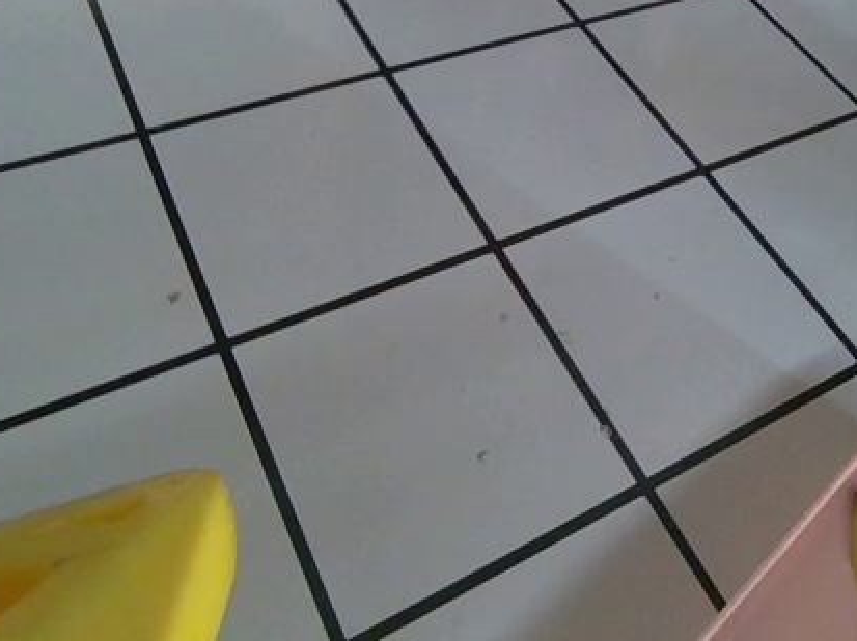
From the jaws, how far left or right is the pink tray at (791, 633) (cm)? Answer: 7.2 cm to the right
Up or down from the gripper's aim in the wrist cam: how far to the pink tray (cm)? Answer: 13.9 cm down
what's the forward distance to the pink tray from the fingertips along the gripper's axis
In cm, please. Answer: 8.7 cm
